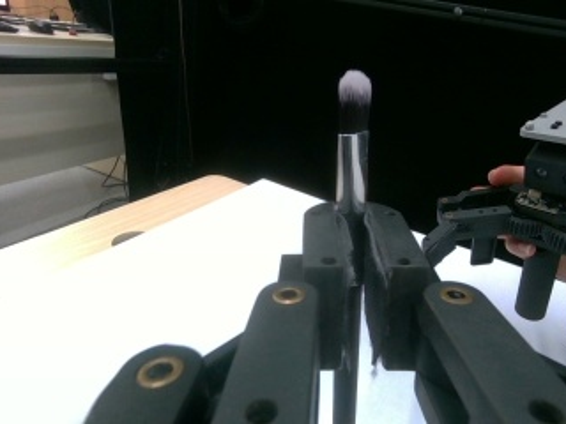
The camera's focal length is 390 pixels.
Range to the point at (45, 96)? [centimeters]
The camera is 149.3 centimeters from the point at (45, 96).

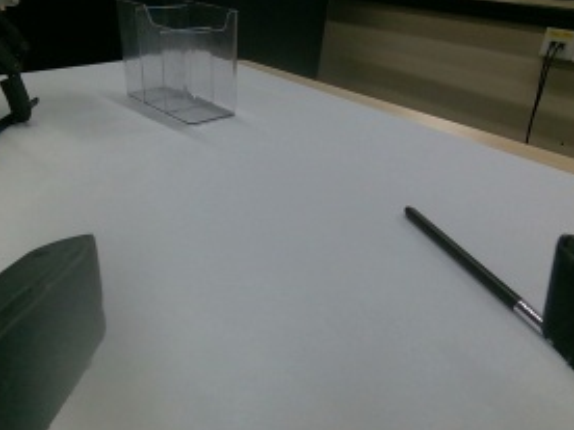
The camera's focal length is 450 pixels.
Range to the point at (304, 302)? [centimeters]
The camera is 22.4 centimeters from the point at (304, 302).

